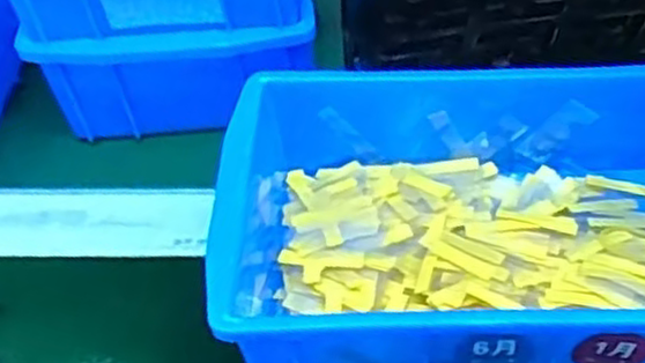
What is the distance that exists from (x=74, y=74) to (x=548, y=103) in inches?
8.68

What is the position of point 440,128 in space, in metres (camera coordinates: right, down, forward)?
(0.055, -0.024, 0.381)

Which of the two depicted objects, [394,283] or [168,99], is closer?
[394,283]

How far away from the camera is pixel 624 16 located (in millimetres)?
400

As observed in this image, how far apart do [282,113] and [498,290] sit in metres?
0.126

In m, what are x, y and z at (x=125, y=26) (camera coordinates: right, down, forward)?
(-0.085, -0.068, 0.400)

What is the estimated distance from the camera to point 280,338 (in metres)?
0.287

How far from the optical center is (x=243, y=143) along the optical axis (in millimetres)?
343

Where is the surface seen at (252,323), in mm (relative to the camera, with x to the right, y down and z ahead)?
(-23, 48, 284)

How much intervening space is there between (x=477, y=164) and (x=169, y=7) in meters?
0.154

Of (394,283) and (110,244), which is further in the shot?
(110,244)

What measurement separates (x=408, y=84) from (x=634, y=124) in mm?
105

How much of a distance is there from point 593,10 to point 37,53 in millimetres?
257

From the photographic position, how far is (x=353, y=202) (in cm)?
36.9

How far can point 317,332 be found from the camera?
11.31 inches

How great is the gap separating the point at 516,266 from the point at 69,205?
218 millimetres

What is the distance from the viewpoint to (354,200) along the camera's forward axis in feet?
1.216

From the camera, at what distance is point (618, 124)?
1.218ft

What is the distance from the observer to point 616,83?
14.07 inches

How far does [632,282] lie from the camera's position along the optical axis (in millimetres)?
332
